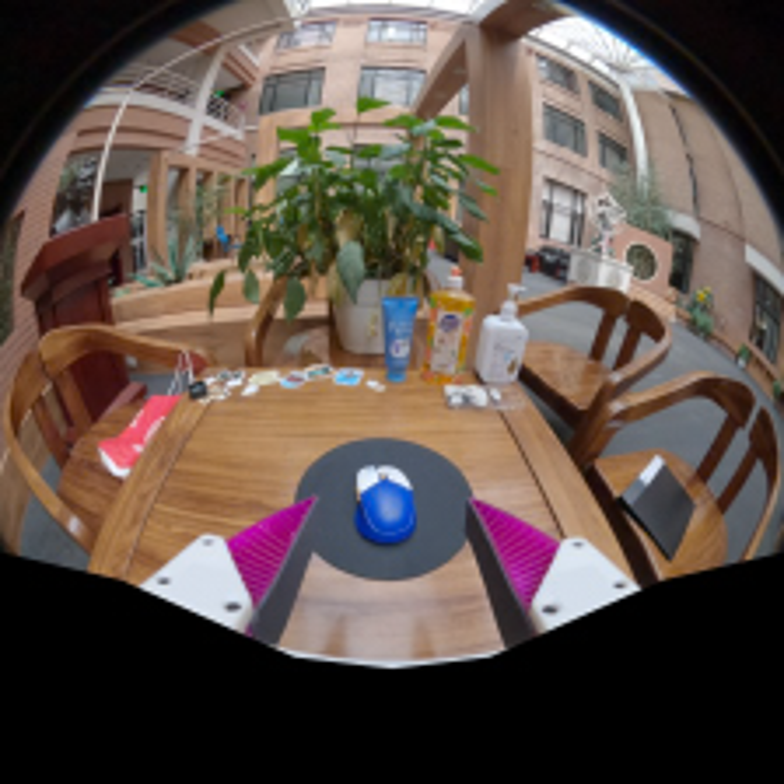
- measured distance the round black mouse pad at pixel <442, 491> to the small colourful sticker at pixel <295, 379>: 35.5 cm
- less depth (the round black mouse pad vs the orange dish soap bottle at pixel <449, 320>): the round black mouse pad
